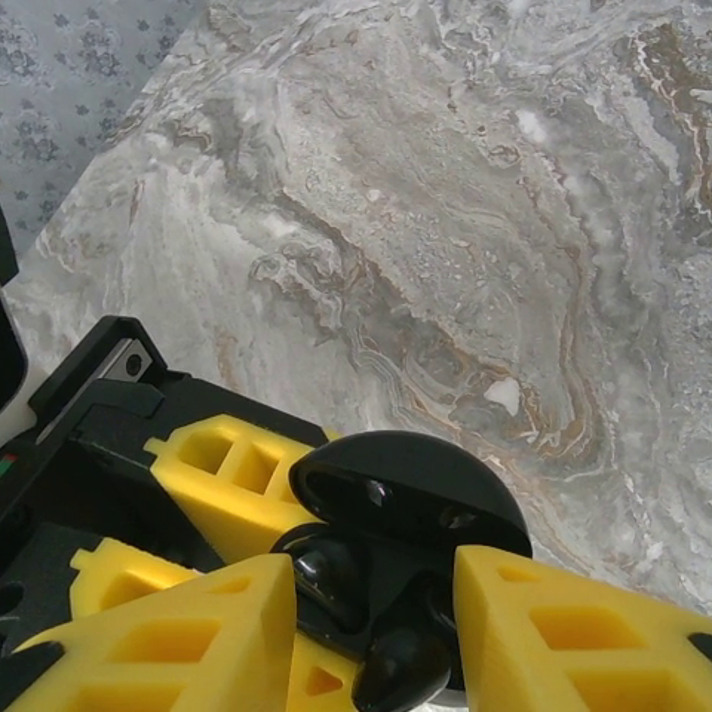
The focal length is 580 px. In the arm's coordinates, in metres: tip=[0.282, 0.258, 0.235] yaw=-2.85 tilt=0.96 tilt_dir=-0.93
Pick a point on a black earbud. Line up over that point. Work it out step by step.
Black earbud: pixel (398, 665)
Going straight down, the gripper lands at: (407, 580)
Gap right in the picture ≈ 0.000 m
Gap up in the picture ≈ -0.014 m
Picture right, in the arm's axes = (cos(yaw), sin(yaw)) = (cos(-2.85), sin(-2.85)) = (-0.958, -0.287)
Picture up, in the arm's axes = (-sin(yaw), cos(yaw)) = (0.287, -0.958)
Move = gap right · picture right + gap up · picture up = 0.000 · (-0.958, -0.287) + (-0.014) · (0.287, -0.958) = (-0.004, 0.013) m
New position = tip + move = (0.282, 0.258) + (-0.004, 0.013) = (0.278, 0.271) m
Length of the move = √((-0.004)² + 0.013²) = 0.014 m
Lined up to begin with (within 0.02 m)? 0.014 < 0.02, so yes
